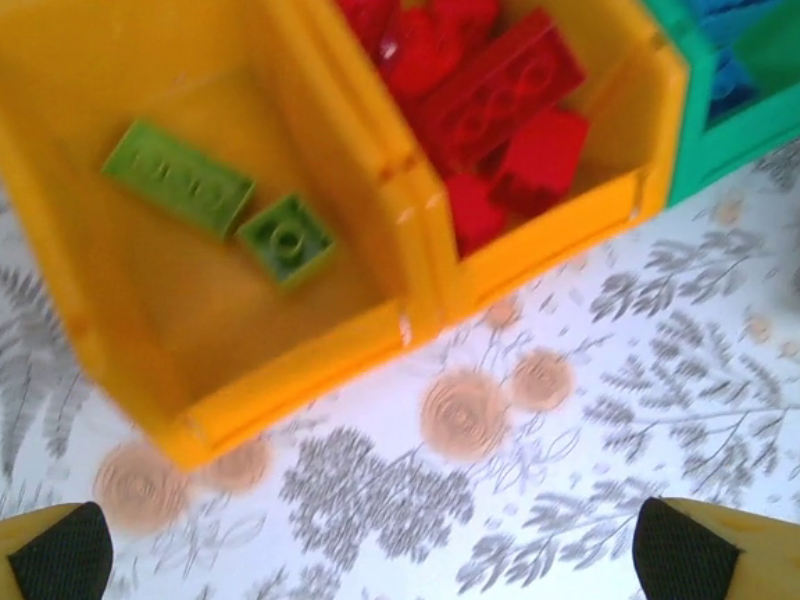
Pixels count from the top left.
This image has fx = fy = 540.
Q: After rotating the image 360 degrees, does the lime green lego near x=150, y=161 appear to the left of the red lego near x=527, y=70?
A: yes
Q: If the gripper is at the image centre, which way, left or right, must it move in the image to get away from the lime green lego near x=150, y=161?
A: right
